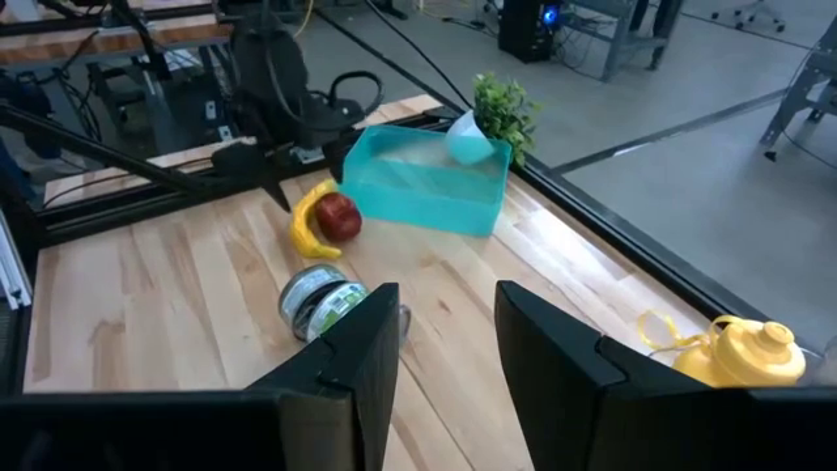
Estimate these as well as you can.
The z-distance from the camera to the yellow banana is 23.0 inches.
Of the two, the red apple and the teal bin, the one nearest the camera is the red apple.
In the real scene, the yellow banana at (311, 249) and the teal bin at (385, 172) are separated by 9.4 inches, point to point.
